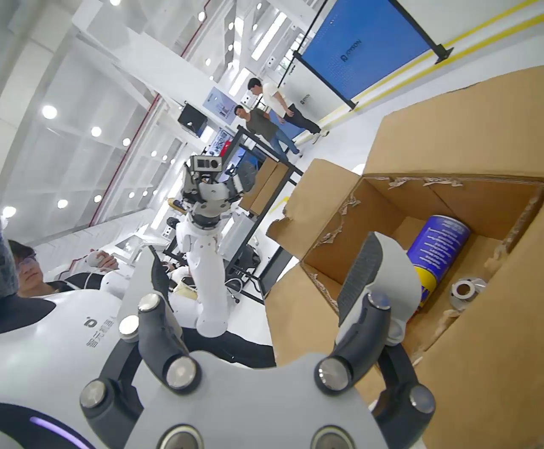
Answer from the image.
Prompt: Report the depth value at the point at (x=392, y=62).
[A] 322.1 cm
[B] 88.7 cm
[C] 209.6 cm
[D] 136.4 cm
Response: C

Prompt: How much distance separates the camera from the point at (x=189, y=100)?
[A] 1601.1 cm
[B] 751.3 cm
[C] 352.5 cm
[D] 165.4 cm
Response: C

Prompt: What depth does the camera see the point at (x=423, y=26) at?
[A] 159.2 cm
[B] 396.4 cm
[C] 625.5 cm
[D] 251.3 cm
Response: A

Prompt: In this image, which is closer: the point at (x=488, y=315) or the point at (x=218, y=167)?
[A] the point at (x=218, y=167)
[B] the point at (x=488, y=315)
Response: B

Prompt: If you stretched a string from the point at (x=488, y=315) straight to the point at (x=392, y=62), how long would it be?
[A] 285.3 cm
[B] 579.5 cm
Response: A

